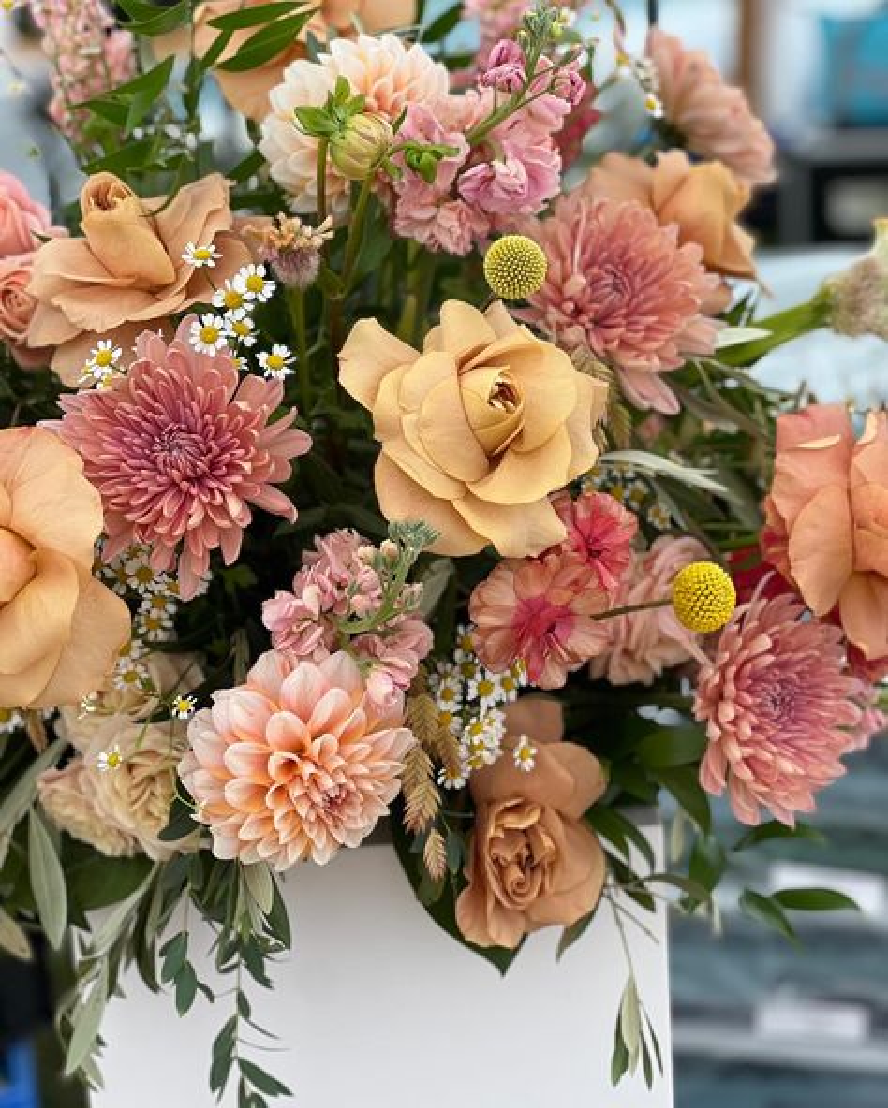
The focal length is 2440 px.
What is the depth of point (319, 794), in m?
0.942
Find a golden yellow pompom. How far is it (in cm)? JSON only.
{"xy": [703, 597], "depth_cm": 102.4}
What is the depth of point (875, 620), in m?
1.063
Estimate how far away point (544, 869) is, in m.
1.079
